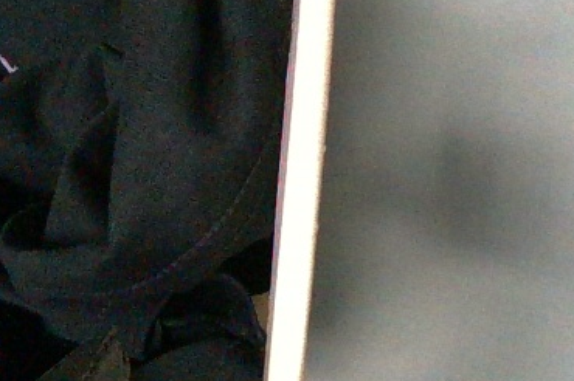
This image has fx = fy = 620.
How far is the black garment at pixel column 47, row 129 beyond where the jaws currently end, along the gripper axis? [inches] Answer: about 5.4in
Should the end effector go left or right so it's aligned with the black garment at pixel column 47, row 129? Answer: left
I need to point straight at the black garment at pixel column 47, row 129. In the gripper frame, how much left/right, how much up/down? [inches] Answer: 4.2in left, 0.9in down
